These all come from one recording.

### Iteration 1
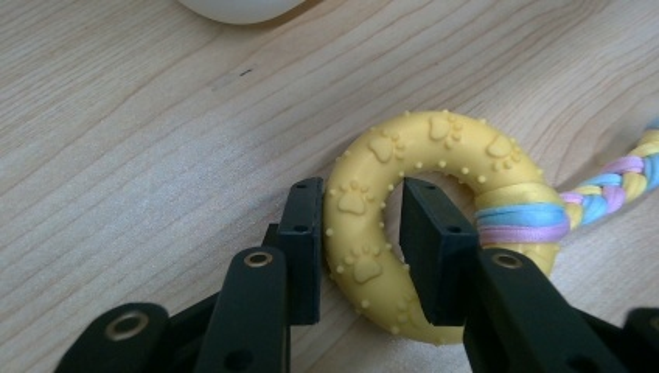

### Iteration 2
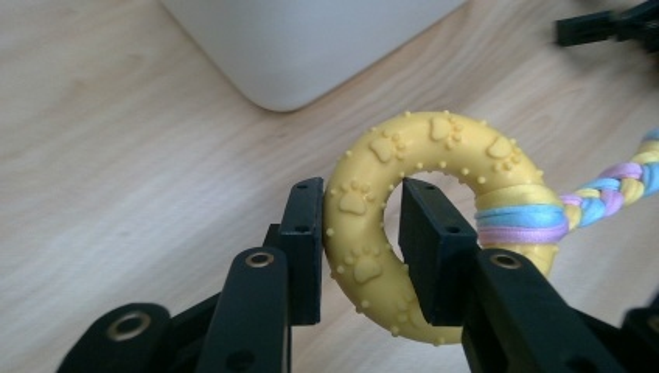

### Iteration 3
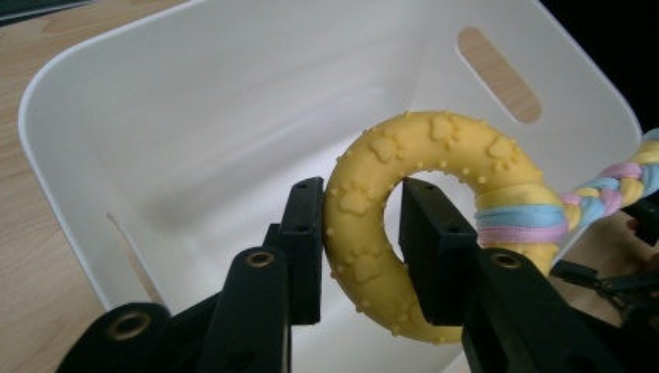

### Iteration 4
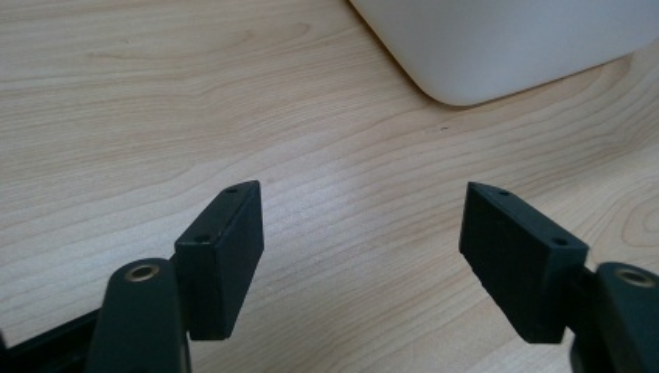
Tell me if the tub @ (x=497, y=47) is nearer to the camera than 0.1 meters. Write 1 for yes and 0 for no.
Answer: 0
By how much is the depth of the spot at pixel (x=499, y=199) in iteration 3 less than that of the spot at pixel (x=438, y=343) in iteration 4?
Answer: 0.060 meters.
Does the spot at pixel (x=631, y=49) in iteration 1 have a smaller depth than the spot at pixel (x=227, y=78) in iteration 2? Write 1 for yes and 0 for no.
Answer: 1
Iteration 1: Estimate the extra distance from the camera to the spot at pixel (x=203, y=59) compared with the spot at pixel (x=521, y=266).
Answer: 0.063 meters.
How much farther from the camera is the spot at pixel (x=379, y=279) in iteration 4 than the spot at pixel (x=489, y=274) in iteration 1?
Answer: 0.098 meters.
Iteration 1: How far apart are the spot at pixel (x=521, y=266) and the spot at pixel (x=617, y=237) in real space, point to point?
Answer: 0.083 meters.
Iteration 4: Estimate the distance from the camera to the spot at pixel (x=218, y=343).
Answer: 0.137 meters.
